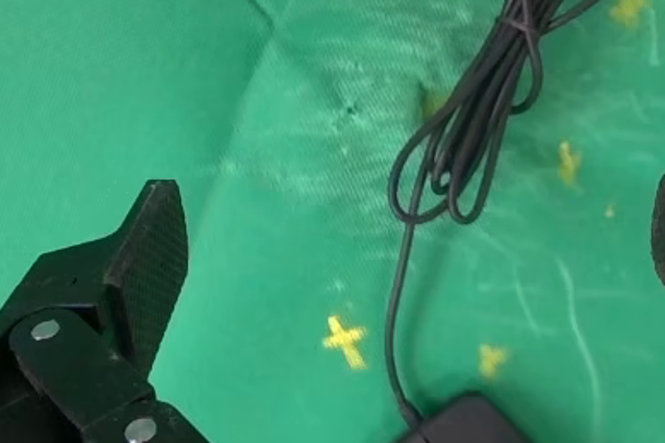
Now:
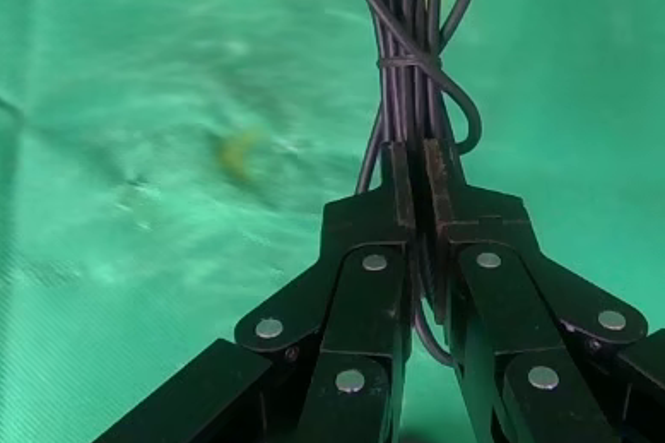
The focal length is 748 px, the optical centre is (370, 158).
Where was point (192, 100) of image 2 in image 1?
[416, 51]
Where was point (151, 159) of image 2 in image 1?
[368, 94]
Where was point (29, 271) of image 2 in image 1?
[240, 164]
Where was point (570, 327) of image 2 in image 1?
on the gripper
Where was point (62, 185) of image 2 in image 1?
[288, 97]
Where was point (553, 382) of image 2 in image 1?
on the gripper
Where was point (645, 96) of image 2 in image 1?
out of view
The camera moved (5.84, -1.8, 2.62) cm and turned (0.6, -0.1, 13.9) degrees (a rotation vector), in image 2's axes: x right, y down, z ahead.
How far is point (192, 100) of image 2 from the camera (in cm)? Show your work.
Same point in image 1: (416, 51)
Lens distortion: small
With the camera's turn undone = (416, 51) rotated by (-0.6, 0.1, -13.9) degrees = (391, 51)
Parallax in x = 391 - 192 = 199 px
Pixels from centre = 391 - 370 = 21 px
Depth = (focal length * move right - pixels from centre * move ahead) / parallax = (748 * 5.84 - 21 * 2.62) / 199 = (4368.32 - 55.02) / 199 = 4313.3 / 199 = 21.7 cm
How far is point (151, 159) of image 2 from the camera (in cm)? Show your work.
Same point in image 1: (368, 94)
Lens distortion: small
With the camera's turn undone = (368, 94) rotated by (-0.6, 0.1, -13.9) degrees = (355, 104)
Parallax in x = 355 - 151 = 204 px
Pixels from centre = 355 - 370 = -15 px
Depth = (focal length * move right - pixels from centre * move ahead) / parallax = (748 * 5.84 - (-15) * 2.62) / 204 = (4368.32 - (-39.3)) / 204 = 4407.62 / 204 = 21.6 cm
